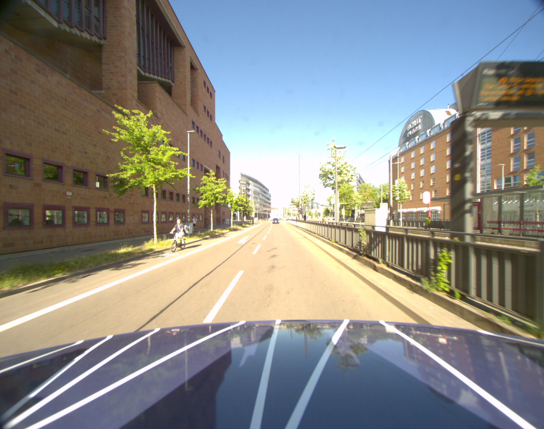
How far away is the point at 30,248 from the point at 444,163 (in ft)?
190

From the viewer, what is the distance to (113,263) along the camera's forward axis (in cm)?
808

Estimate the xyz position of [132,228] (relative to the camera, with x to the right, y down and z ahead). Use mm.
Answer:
(-9473, 994, 14057)

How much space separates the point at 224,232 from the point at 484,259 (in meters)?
20.8

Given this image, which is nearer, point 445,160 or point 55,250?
point 55,250

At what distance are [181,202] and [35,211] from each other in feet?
39.7

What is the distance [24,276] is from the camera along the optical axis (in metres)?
5.92

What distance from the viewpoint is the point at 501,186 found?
3054 centimetres

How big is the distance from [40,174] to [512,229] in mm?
25397

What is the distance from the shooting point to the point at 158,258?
9.37 meters

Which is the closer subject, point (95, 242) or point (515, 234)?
point (95, 242)

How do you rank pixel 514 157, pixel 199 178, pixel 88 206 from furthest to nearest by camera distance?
pixel 514 157, pixel 199 178, pixel 88 206

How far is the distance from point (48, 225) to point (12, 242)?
149 cm

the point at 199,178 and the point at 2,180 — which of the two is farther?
the point at 199,178

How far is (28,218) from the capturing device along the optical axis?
334 inches

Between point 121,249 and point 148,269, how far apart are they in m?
5.28

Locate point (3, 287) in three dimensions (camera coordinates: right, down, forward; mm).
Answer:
(-6645, 1818, 5205)

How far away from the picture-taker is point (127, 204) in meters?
13.6

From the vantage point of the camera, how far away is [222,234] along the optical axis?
21.8 m

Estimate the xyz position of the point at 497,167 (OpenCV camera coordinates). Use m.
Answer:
(35.74, -7.46, 30.68)

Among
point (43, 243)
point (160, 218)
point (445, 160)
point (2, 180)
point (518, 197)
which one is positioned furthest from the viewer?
point (445, 160)

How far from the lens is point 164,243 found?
12.4m

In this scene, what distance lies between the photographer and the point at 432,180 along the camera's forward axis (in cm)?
4461
